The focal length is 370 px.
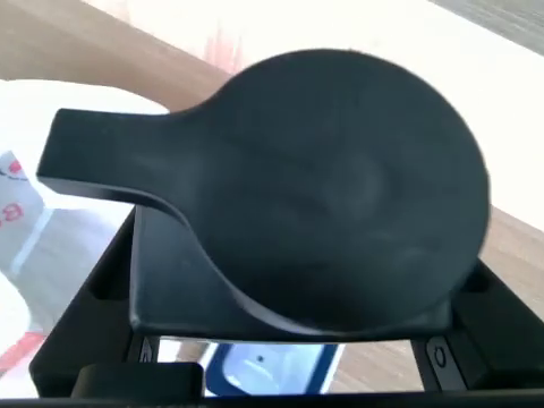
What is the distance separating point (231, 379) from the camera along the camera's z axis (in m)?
0.255

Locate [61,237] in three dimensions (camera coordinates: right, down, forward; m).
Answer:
(-0.191, 0.030, 0.313)

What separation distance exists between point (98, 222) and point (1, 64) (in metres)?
0.232

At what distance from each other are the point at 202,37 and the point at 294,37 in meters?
0.115

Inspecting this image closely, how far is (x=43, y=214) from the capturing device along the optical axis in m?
0.323

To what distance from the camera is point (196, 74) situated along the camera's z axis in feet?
1.442

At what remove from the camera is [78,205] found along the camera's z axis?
0.321 m

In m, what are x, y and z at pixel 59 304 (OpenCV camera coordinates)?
(-0.180, 0.085, 0.292)

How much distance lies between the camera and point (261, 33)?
0.370 meters

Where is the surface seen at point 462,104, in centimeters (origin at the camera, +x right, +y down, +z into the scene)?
(17.0, -8.9, 34.2)

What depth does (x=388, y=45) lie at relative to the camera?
0.326 m

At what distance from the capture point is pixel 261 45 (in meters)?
0.383

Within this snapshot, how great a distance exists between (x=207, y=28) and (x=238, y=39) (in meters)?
0.038

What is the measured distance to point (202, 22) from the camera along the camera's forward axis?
1.275 ft

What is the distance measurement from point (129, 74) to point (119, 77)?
13mm

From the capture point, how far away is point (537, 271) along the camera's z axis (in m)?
0.454
